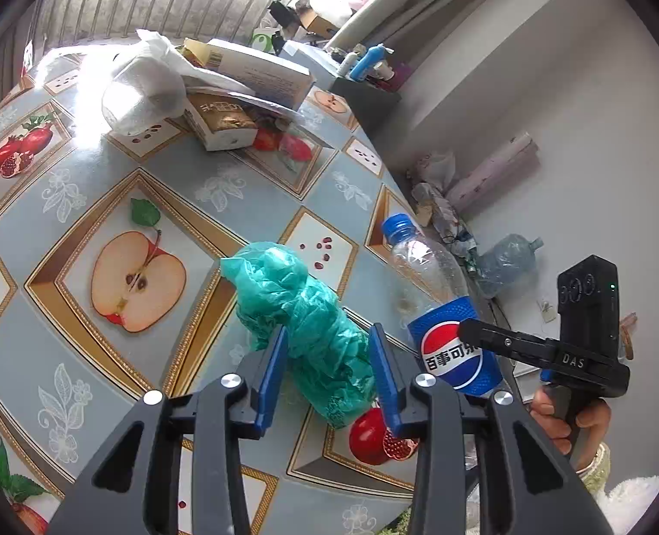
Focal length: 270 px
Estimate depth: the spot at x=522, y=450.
Around 46 millimetres
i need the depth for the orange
Not in frame
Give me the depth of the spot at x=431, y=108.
Around 1112 millimetres
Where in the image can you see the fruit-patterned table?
x=190, y=195
